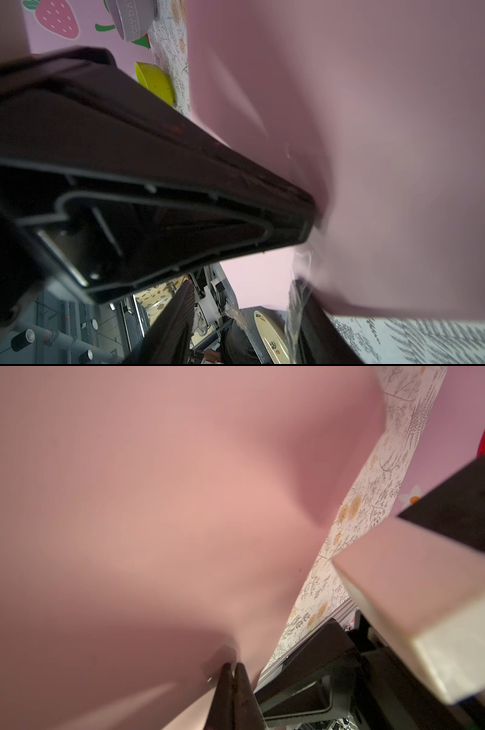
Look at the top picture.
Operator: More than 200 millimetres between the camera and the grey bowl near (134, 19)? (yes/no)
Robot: Yes.
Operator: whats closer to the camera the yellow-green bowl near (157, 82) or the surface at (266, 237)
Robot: The surface at (266, 237) is closest.
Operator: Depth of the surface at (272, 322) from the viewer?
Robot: The camera is 356 millimetres from the surface at (272, 322).
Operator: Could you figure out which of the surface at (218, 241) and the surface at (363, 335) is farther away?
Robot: It's the surface at (363, 335).
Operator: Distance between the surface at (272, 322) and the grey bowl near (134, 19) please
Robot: Roughly 515 millimetres in a straight line.
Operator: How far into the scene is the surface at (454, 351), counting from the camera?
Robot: The surface at (454, 351) sits about 123 millimetres away.
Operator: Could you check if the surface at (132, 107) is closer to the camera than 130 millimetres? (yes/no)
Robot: Yes.
